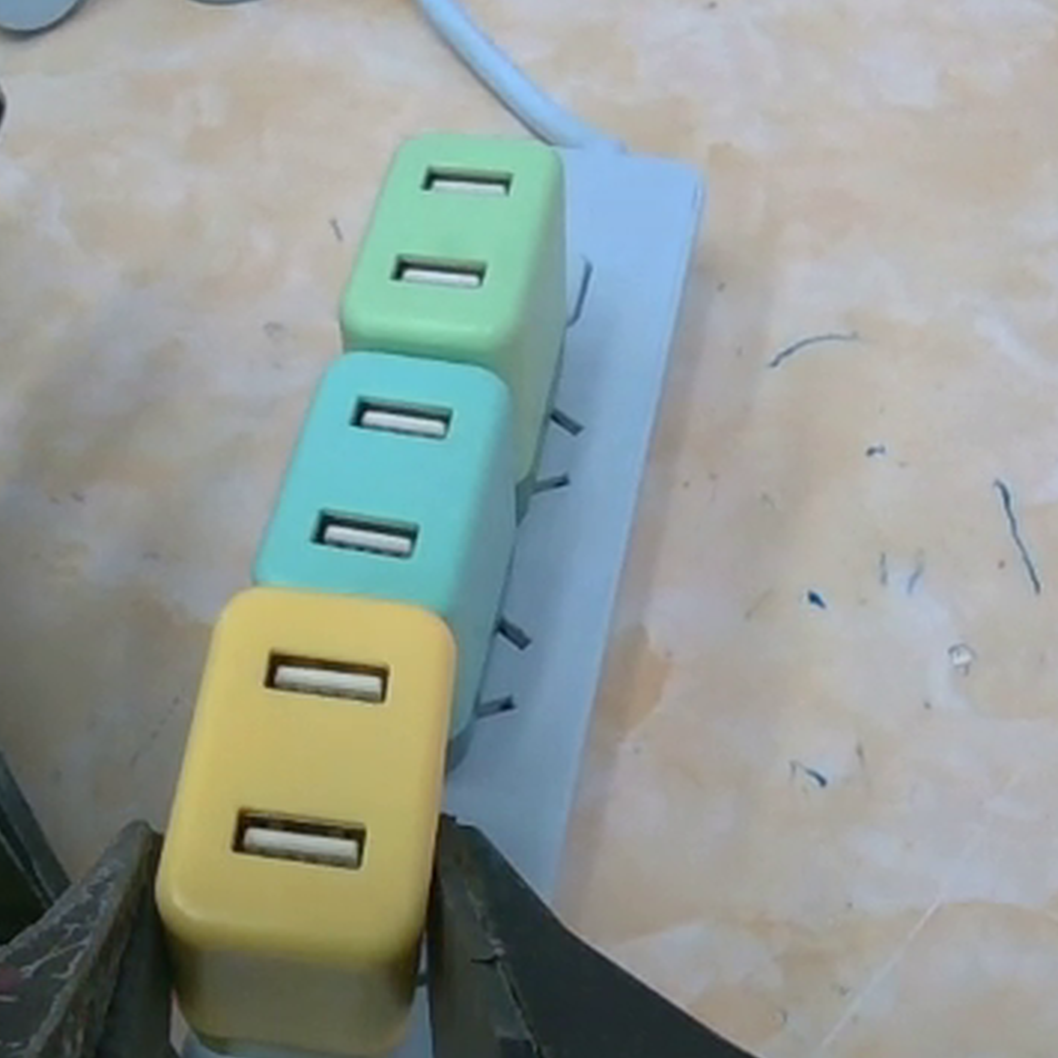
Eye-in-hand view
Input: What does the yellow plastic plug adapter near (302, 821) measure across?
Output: I'd say 2.5cm.
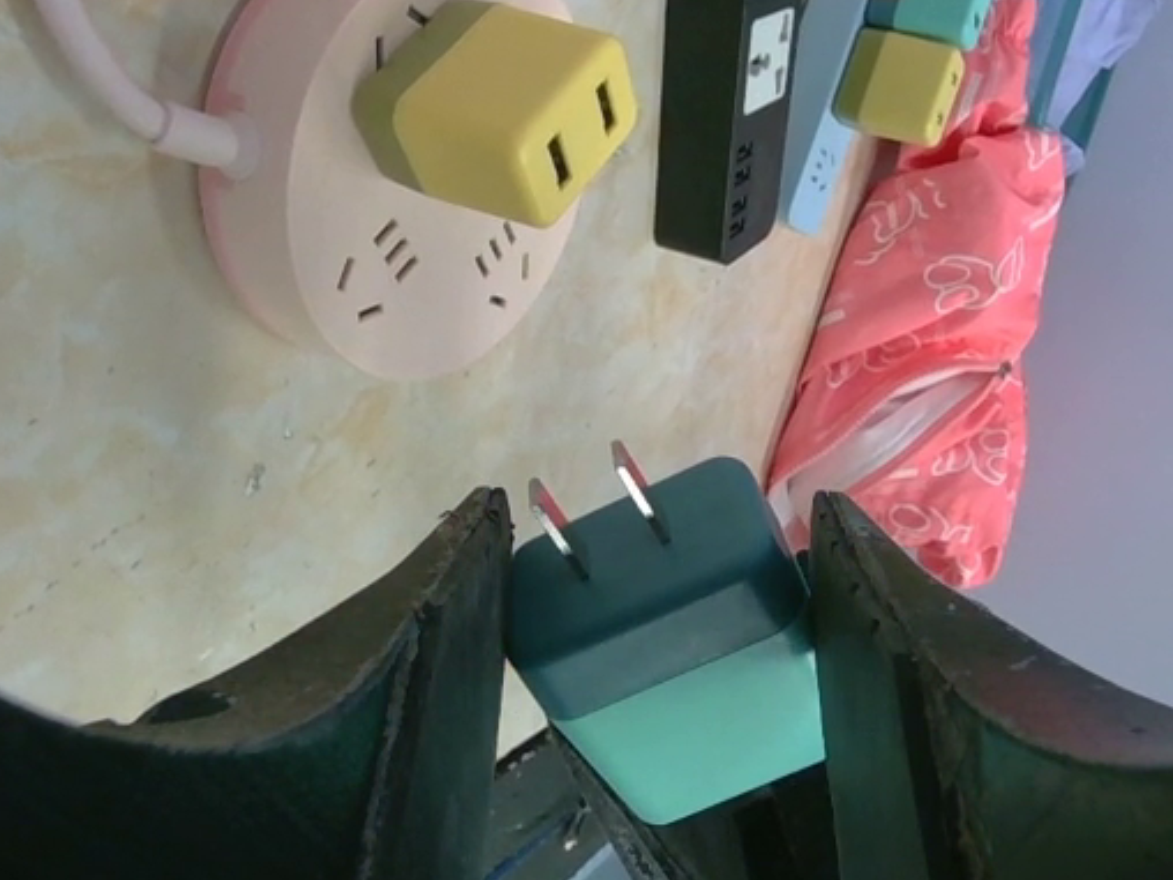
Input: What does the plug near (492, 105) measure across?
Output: I'd say 5.4cm.
